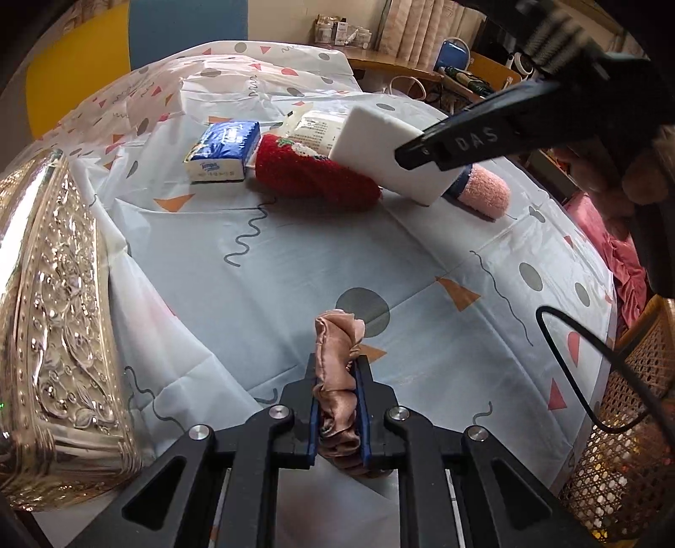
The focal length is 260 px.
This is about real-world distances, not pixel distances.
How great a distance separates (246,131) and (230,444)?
0.235m

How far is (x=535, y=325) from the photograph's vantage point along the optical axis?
0.522 ft

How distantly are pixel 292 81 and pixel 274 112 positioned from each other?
13.7 cm

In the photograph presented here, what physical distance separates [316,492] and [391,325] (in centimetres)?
9.6

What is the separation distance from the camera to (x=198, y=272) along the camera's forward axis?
0.470 ft

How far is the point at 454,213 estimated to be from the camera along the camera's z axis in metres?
0.212

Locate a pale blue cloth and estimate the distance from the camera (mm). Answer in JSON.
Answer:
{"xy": [295, 261], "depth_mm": 159}

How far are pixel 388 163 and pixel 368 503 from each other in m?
0.213

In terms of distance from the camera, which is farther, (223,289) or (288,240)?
(288,240)

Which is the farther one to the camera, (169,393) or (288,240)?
(288,240)

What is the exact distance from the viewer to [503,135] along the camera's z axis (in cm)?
6.4

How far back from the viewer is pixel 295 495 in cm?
8.3

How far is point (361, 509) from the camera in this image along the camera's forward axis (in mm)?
80

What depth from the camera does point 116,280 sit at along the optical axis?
0.402ft

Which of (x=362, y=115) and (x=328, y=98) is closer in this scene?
(x=362, y=115)

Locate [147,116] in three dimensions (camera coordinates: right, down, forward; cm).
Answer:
(-29.1, -27.6, 24.7)

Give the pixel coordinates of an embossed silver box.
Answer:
(55, 329)

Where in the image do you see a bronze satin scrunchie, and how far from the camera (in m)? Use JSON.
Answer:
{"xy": [337, 379], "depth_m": 0.087}

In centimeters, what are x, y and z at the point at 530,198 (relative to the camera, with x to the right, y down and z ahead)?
(27.6, -13.5, 27.2)

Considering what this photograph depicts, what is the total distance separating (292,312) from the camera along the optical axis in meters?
0.140
